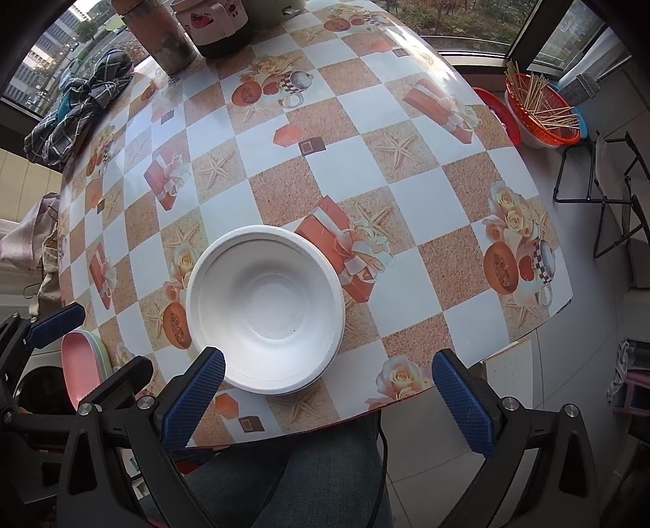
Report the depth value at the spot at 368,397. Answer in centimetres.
The depth is 21.2 centimetres.
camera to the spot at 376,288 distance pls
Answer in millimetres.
Around 219 millimetres.
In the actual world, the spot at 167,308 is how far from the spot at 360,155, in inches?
10.3 inches or so.
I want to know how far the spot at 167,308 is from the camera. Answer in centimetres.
The depth is 23.7 centimetres.
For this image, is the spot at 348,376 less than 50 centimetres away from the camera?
yep
